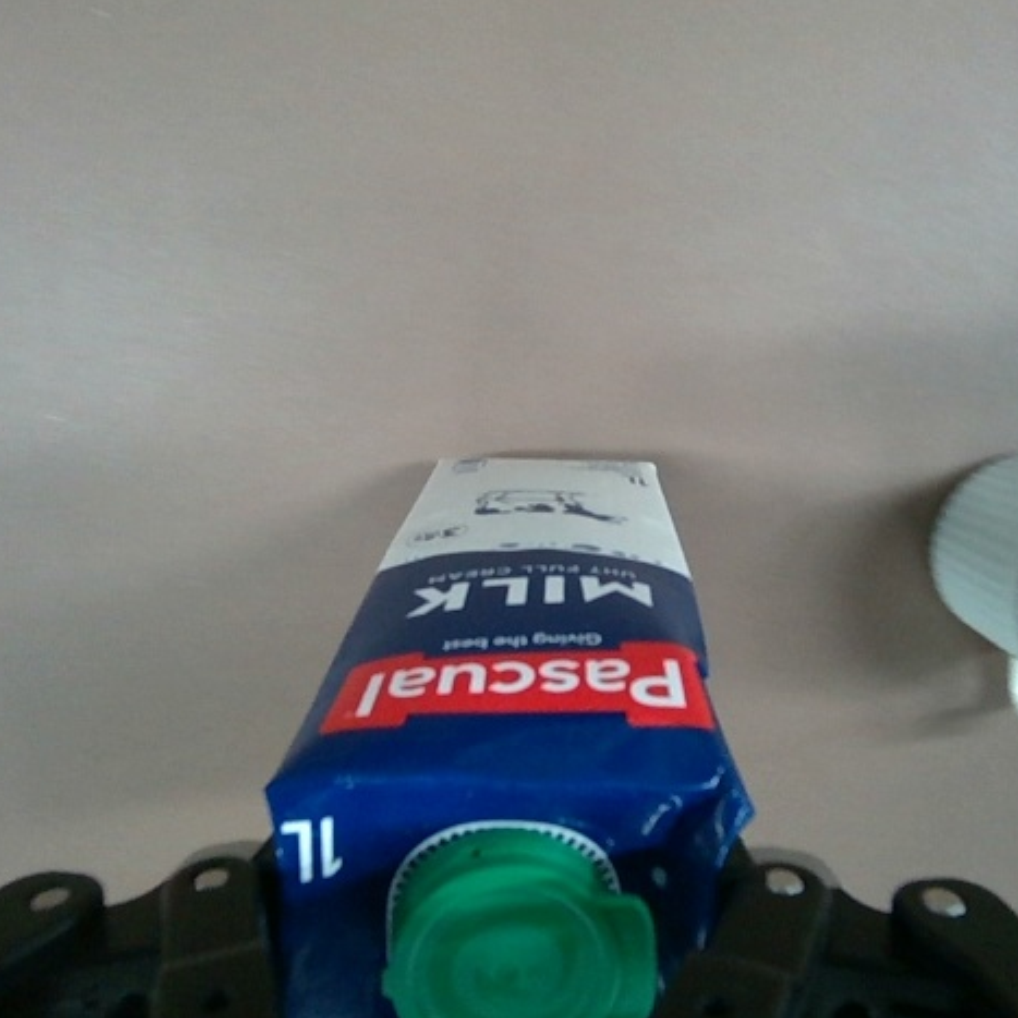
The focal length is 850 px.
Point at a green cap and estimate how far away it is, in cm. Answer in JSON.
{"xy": [519, 938], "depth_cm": 10.6}
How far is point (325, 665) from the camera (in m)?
0.332
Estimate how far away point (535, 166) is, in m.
0.301
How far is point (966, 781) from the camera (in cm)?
36.0
